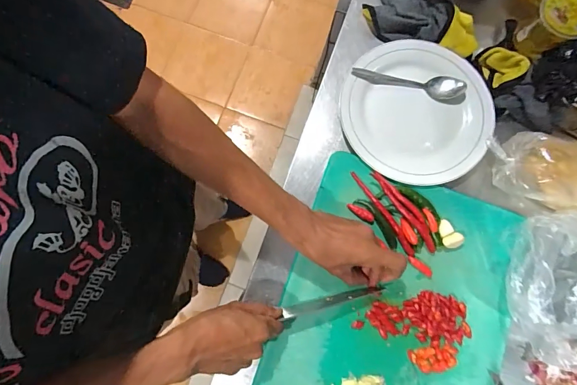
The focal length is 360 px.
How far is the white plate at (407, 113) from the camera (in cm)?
54.6
